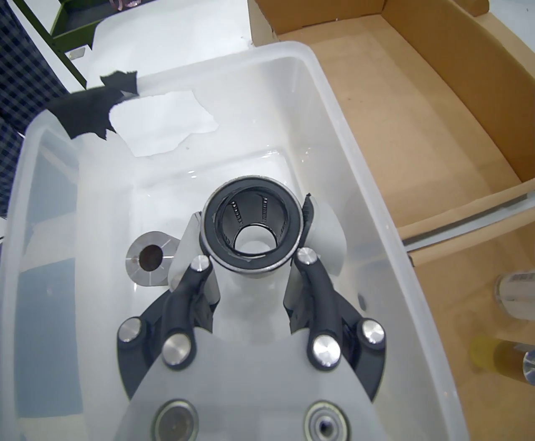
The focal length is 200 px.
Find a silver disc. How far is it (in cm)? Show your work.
Position in the image: (150, 257)
Endpoints: (141, 285), (158, 231)
Apparent size = √((158 - 141)² + (285 - 231)²) = 57 px
Actual size ≈ 3.7 cm
Distance = focal length × actual size / apparent size = 200 × 3.7 / 57 = 13.0 cm
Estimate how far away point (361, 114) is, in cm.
21.5
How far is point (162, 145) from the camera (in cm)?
17.3
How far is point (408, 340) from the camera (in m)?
0.08
